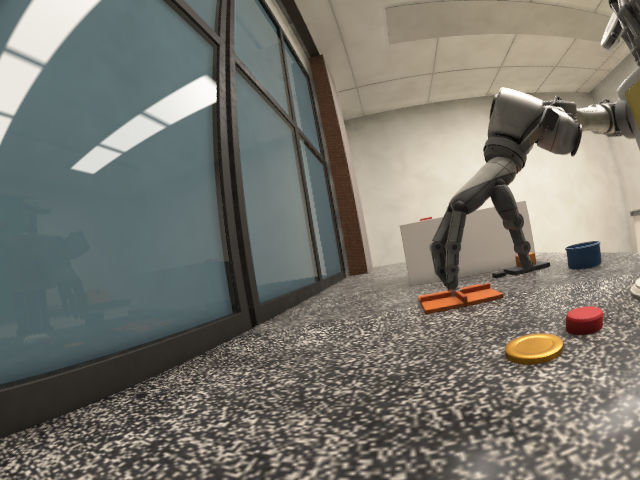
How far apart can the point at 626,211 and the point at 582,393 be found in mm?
5592

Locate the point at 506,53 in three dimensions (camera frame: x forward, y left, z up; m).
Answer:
(2.275, -2.268, 2.268)

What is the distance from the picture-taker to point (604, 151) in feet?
8.885

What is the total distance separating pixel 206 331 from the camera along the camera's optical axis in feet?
1.600

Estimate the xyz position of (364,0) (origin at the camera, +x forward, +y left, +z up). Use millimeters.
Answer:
(1679, -372, 2000)

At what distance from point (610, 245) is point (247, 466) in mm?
5372

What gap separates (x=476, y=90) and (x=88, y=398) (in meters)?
4.617

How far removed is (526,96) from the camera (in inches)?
10.79

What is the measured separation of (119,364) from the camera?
0.930 ft

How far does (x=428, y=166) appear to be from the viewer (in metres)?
3.578

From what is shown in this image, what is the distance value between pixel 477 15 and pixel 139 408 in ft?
10.667

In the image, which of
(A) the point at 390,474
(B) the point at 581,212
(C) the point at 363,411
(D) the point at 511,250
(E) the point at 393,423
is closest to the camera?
(A) the point at 390,474

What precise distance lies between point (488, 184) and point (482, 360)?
207mm

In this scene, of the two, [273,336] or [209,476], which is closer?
[209,476]

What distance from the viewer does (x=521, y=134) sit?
0.925ft

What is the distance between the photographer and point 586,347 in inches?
6.75

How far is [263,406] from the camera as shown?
24.3 centimetres

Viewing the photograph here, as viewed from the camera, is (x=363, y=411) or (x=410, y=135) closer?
(x=363, y=411)

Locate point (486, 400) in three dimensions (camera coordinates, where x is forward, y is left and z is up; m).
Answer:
(0.171, -0.136, -0.132)

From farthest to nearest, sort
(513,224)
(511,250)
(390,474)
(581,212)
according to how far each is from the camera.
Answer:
1. (581,212)
2. (511,250)
3. (513,224)
4. (390,474)

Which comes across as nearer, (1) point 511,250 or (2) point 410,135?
(1) point 511,250

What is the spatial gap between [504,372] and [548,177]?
444.6cm

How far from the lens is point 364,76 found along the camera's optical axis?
284.4cm
